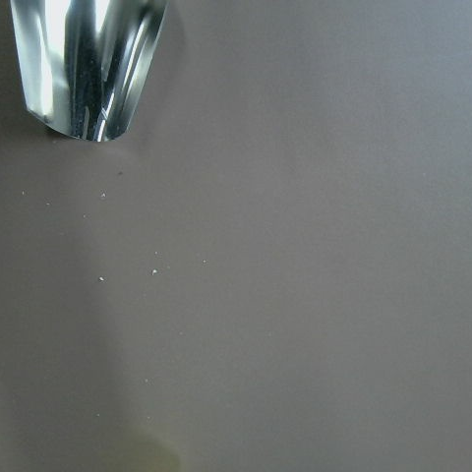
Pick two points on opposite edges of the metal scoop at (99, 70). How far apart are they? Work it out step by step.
Physical size ~ 8.1 cm
Edges: (20, 70), (148, 70)
Apparent size = 148 - 20 = 128 px
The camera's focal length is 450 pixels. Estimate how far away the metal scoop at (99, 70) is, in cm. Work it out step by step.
Distance from the camera = focal length * physical size / apparent size = 450 * 8.1 / 128 = 28.5 cm
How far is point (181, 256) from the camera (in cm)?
34.4
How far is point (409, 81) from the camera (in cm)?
34.2
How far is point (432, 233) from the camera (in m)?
0.360
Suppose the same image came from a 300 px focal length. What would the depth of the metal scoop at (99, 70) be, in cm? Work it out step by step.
Distance from the camera = focal length * physical size / apparent size = 300 * 8.1 / 128 = 19.0 cm
